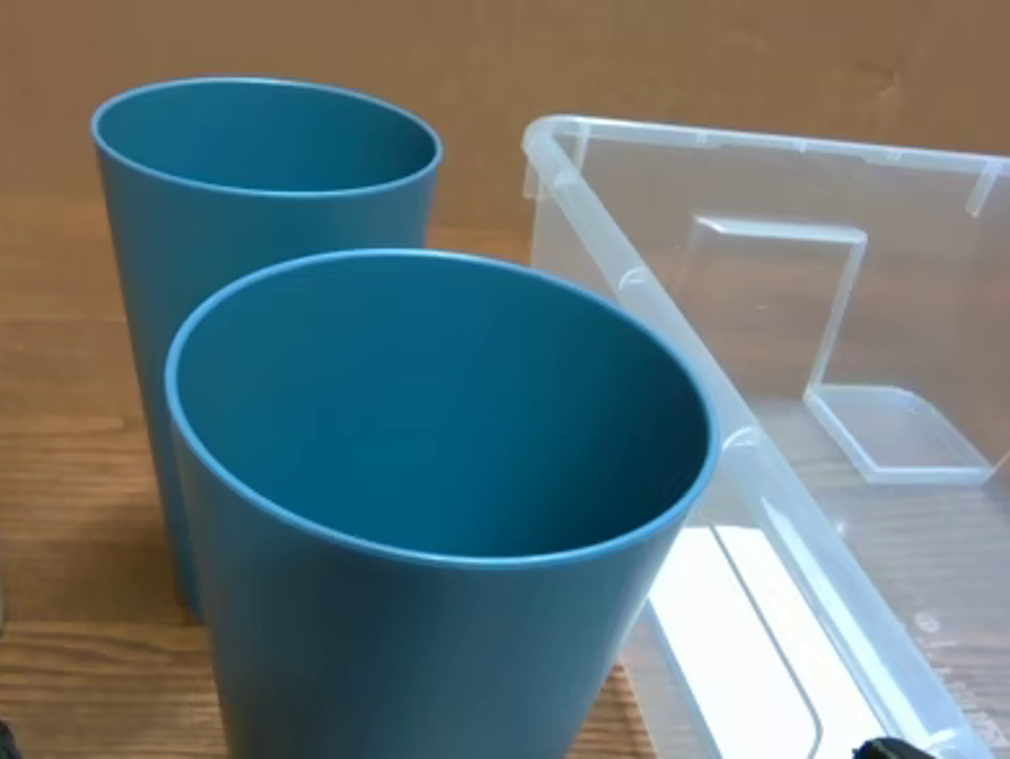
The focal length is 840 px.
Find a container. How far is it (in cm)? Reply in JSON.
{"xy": [964, 335], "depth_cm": 44.5}
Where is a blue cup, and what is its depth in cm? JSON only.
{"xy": [446, 431], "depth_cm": 19.9}
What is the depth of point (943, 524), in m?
0.396
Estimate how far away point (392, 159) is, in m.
0.247
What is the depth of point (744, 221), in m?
0.407
